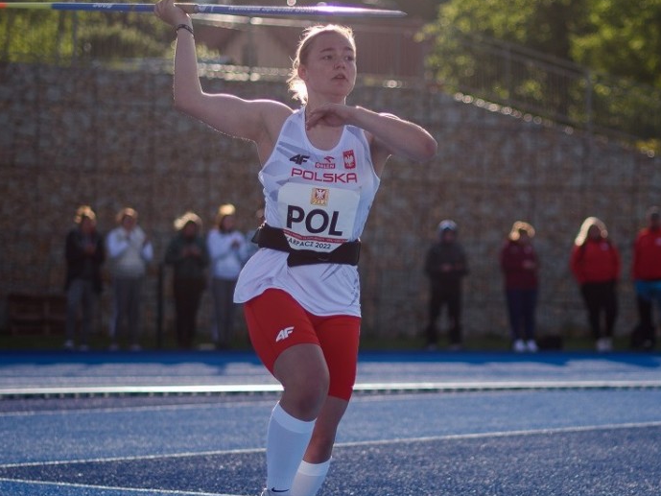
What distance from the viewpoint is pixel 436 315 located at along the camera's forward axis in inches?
886

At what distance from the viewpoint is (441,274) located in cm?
2219

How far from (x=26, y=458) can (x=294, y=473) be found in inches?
148

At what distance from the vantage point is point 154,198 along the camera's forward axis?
25.4m

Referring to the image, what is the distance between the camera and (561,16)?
42.5m

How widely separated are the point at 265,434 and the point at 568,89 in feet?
59.3

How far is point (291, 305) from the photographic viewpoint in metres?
5.46

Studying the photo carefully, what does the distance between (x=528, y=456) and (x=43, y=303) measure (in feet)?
51.2

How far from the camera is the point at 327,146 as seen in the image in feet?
18.4

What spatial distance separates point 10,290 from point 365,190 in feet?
62.2

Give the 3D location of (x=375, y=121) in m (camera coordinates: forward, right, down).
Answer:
(5.37, 0.17, -0.49)

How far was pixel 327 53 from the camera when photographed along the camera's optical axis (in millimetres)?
5710

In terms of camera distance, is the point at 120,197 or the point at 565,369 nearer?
the point at 565,369

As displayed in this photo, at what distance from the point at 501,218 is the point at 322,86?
2138 centimetres

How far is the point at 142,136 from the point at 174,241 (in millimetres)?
4929

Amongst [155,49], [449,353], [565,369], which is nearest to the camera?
[565,369]

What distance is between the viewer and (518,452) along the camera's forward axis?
9.36 m

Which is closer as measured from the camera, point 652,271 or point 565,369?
point 565,369

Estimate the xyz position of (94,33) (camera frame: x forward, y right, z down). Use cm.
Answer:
(2539, -433, -394)

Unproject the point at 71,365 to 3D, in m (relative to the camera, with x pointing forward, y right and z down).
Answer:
(17.77, -3.33, 1.50)

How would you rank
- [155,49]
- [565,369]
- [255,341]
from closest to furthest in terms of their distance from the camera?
[255,341]
[565,369]
[155,49]

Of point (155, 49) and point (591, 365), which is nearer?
point (591, 365)

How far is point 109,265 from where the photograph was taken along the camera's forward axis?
81.2ft
